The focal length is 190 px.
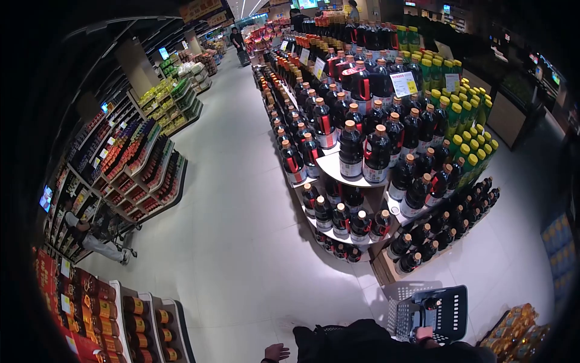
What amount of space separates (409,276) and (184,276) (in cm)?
217.6

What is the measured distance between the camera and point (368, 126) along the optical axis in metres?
0.75

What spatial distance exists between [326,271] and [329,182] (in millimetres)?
880

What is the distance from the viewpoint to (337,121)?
0.81 meters

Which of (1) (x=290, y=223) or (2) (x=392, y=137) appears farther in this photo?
(1) (x=290, y=223)

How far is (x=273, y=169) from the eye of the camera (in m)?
2.02

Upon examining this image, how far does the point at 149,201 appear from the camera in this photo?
5.986 ft

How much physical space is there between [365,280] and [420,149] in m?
1.11

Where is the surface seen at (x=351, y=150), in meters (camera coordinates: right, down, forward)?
(0.179, -0.137, 0.679)

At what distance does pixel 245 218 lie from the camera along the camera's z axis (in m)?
1.78

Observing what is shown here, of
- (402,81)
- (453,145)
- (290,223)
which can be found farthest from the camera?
(290,223)

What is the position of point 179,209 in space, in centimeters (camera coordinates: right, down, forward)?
(-165.9, 30.0, 205.0)

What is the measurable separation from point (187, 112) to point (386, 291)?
14.074ft

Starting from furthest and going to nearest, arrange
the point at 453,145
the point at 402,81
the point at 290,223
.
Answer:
the point at 290,223 > the point at 453,145 > the point at 402,81

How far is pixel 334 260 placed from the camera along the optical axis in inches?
56.59

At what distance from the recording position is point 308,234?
165.4cm

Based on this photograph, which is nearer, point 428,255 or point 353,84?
point 353,84

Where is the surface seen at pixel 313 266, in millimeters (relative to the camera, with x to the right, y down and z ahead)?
(77, 674, 1488)

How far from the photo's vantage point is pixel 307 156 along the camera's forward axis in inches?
35.06

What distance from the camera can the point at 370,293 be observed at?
1255 mm

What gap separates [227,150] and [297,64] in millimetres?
1630

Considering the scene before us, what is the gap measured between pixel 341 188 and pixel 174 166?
239.3 cm

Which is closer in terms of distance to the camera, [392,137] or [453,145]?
[392,137]
